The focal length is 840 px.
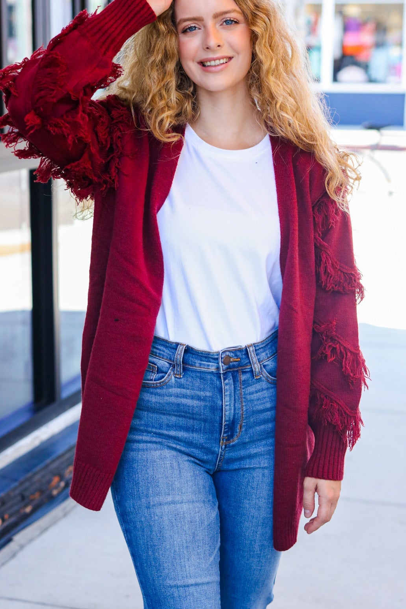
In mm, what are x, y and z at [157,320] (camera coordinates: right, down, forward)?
(-104, 37, 1929)

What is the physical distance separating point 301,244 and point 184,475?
606mm

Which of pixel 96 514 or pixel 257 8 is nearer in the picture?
pixel 257 8

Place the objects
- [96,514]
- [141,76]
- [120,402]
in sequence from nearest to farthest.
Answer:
1. [120,402]
2. [141,76]
3. [96,514]

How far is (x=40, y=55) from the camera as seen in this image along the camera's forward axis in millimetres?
1938

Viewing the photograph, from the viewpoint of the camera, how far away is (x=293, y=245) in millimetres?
1948

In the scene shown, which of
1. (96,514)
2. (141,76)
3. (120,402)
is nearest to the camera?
(120,402)

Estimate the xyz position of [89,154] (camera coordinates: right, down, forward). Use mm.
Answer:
(-256, -339, 1900)

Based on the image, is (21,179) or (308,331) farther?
(21,179)

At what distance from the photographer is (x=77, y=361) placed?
15.5ft

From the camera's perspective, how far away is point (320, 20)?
2129cm

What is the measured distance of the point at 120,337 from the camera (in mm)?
1865

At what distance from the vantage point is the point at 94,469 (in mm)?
1897

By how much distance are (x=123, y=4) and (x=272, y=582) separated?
4.78ft

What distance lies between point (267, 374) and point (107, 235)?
0.49 m

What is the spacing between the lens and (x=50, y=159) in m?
1.95

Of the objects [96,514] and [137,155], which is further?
[96,514]

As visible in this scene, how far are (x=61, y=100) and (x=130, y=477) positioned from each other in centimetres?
86

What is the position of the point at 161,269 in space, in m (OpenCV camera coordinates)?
(-0.09, -0.08, 1.89)

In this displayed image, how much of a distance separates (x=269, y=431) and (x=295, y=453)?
8 cm

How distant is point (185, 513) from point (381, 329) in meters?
4.94

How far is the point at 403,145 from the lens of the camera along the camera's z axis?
16770 mm

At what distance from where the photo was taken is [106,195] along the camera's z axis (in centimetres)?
197
